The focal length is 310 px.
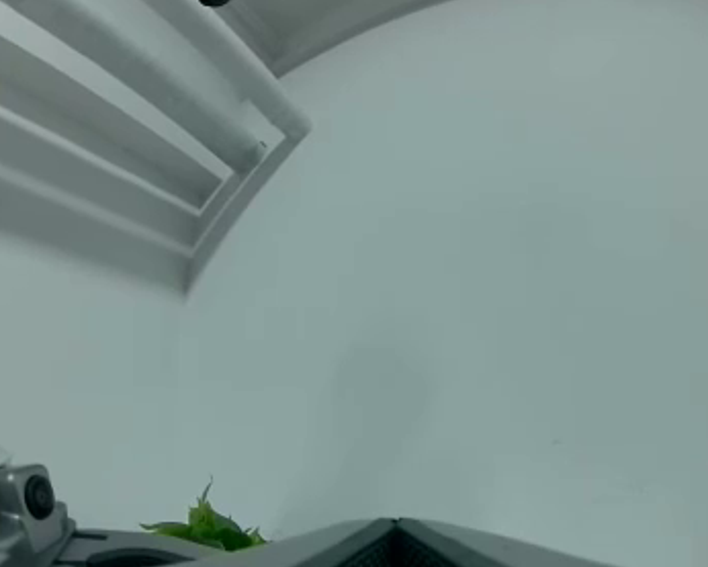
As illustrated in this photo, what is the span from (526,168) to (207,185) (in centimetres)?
115.3

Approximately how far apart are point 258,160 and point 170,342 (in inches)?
25.67

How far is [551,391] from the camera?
0.371m

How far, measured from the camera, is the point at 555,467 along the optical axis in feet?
1.070

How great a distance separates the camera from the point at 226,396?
72.1 cm

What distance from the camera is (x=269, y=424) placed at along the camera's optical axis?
61.6 centimetres

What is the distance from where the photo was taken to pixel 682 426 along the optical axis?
25.3cm

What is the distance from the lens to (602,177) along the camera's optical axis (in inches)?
17.50

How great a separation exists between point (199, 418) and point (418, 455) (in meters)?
0.622

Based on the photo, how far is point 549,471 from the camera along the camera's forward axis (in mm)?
328

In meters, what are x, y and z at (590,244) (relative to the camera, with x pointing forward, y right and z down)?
(0.419, 0.368, -0.080)

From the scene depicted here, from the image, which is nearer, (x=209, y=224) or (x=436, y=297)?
(x=436, y=297)

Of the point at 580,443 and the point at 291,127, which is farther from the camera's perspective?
the point at 291,127

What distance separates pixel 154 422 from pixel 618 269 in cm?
110.5

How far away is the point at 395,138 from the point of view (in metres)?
0.742

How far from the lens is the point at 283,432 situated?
1.928 ft

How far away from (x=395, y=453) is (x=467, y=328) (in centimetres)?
24.1

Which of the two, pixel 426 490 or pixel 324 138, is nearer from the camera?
pixel 426 490

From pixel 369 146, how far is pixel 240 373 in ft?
2.094

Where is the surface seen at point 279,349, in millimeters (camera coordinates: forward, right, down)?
(678, -168, 141)

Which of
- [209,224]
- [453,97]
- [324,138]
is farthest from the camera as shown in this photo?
[209,224]

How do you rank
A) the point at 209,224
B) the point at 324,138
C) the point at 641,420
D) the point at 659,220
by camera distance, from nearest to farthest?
the point at 641,420 < the point at 659,220 < the point at 324,138 < the point at 209,224

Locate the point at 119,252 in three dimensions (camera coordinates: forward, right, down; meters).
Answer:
(0.881, -0.722, -0.125)
